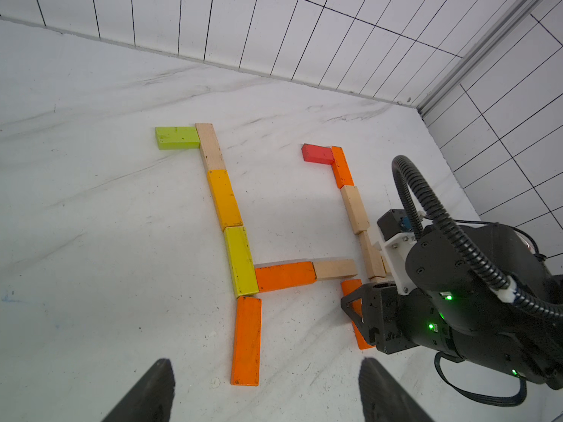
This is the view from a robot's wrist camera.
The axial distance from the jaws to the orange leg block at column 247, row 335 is 5.8 in.
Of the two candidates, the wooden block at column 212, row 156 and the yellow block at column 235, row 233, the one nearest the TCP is the yellow block.
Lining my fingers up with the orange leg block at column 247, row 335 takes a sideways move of 0.6 in left.
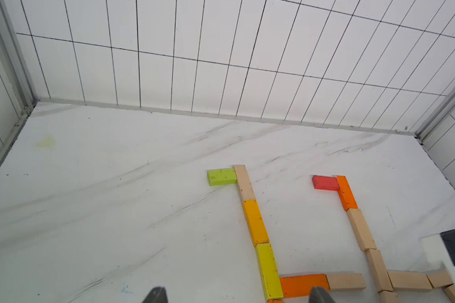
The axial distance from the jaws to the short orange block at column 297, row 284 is 9.7 in.
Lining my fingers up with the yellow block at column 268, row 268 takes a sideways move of 2.4 in right.
